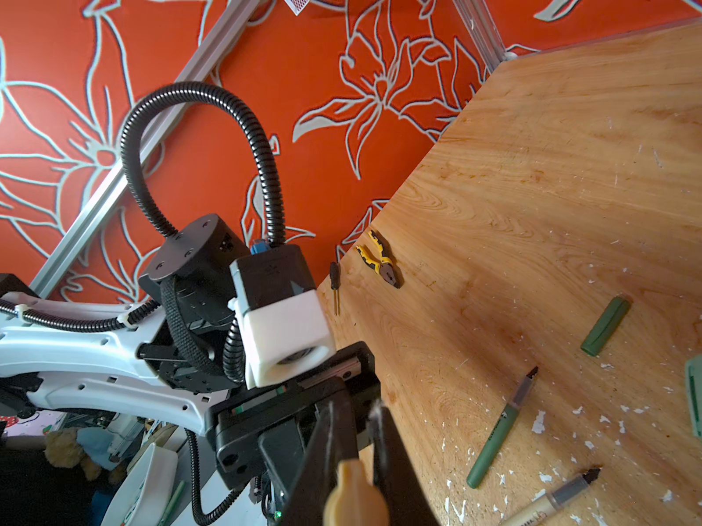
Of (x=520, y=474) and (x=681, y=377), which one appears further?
(x=520, y=474)

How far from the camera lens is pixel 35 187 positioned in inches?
19.93

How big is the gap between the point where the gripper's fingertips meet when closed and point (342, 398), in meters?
0.075

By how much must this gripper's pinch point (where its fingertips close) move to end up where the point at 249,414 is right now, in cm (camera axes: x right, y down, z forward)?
(-5.5, 2.9, 6.6)

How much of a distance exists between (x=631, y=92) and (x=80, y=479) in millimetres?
1757

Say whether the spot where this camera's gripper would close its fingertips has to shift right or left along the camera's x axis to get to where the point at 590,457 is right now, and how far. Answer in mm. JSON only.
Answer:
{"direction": "right", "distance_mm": 192}

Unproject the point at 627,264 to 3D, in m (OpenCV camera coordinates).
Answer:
(0.270, 0.002, 0.284)

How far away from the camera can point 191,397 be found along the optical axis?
1.225 ft

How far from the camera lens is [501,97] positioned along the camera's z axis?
573 millimetres

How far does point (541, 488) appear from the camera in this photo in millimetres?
250

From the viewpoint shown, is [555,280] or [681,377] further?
[555,280]

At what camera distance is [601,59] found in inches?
17.19

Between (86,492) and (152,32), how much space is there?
139.3cm

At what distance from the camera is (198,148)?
1.840 ft

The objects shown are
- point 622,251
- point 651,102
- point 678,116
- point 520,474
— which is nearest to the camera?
point 520,474

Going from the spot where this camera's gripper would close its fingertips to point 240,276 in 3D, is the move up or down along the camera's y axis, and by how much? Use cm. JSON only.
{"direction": "up", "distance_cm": 4.3}

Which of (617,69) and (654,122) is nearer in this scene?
(654,122)

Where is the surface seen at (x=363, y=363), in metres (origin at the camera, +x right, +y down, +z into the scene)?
(0.008, 0.061, 0.194)

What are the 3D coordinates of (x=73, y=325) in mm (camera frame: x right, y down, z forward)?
(-242, 51, 262)

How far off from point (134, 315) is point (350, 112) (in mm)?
535

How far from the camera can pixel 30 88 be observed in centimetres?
45.7

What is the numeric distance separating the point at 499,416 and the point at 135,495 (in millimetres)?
895

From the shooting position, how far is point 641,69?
0.380m

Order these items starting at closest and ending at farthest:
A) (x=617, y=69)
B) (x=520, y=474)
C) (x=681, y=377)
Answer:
(x=681, y=377)
(x=520, y=474)
(x=617, y=69)

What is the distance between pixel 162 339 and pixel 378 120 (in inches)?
22.74

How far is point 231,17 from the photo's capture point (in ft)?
1.596

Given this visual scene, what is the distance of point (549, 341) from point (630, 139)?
256 mm
